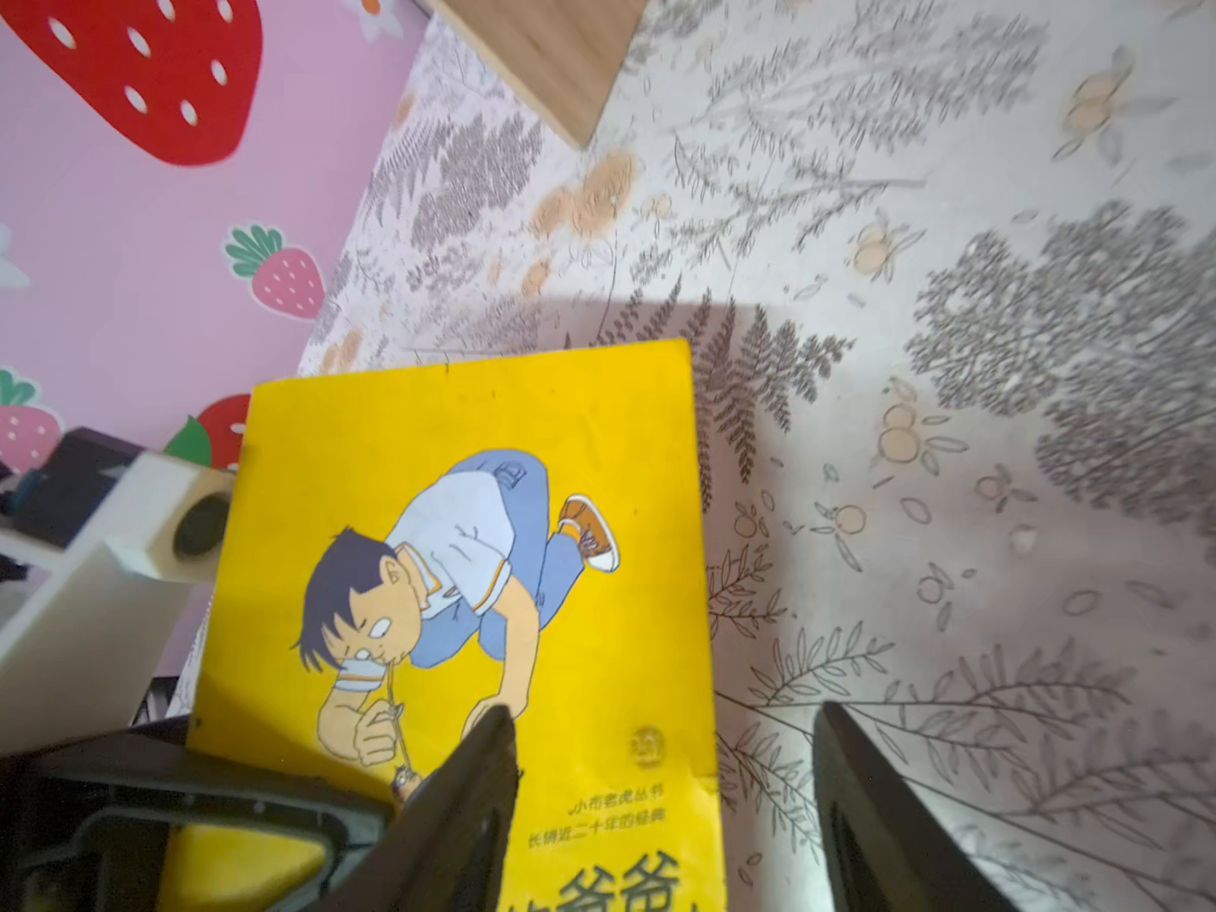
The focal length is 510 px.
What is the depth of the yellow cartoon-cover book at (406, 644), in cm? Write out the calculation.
Real size ≈ 14.4 cm
Edges: (202, 658), (706, 625)
Apparent size = √((706 - 202)² + (658 - 625)²) = 505 px
Distance = focal length · real size / apparent size = 510 · 14.4 / 505 = 14.5 cm
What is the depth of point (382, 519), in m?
0.155
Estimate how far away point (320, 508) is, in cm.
15.7
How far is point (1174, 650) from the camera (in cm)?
10.4
